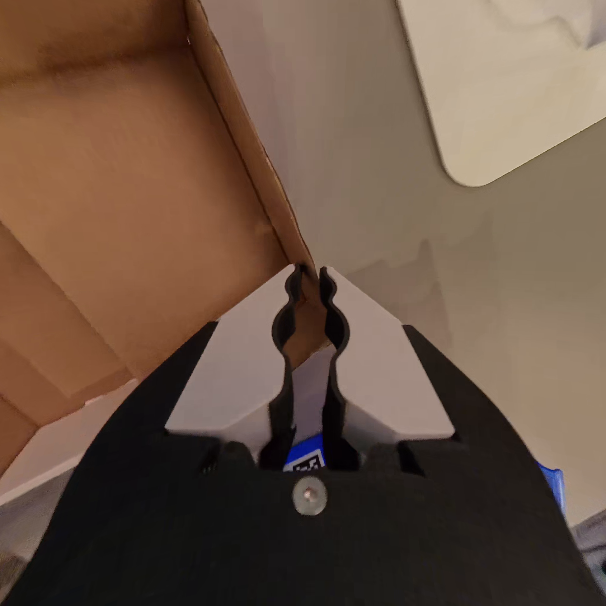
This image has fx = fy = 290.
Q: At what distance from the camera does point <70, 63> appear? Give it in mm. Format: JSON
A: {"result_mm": 112}
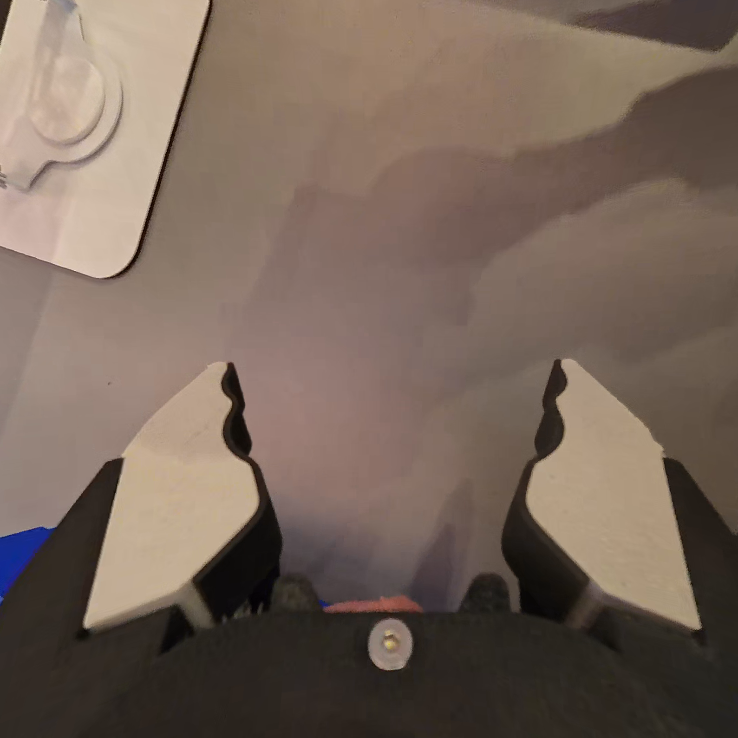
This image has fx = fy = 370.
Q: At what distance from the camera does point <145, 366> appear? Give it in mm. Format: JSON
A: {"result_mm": 276}
